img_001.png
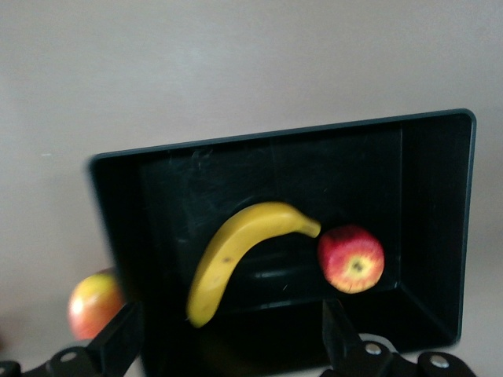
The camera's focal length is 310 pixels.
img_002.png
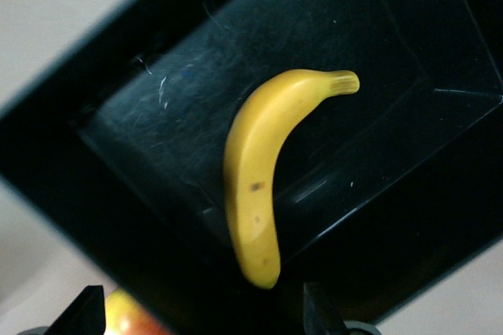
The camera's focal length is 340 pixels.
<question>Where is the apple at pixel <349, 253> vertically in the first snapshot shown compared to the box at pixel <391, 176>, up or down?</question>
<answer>Down</answer>
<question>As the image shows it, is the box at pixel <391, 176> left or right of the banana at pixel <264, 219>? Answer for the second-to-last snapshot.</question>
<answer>Right</answer>
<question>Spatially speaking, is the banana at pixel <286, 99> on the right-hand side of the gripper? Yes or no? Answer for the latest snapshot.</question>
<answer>Yes</answer>
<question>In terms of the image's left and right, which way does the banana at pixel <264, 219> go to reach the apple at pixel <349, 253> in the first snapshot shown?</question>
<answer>Right</answer>
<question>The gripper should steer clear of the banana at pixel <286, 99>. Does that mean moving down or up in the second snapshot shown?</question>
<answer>Down</answer>
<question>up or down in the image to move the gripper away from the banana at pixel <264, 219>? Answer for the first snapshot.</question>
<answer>Down</answer>
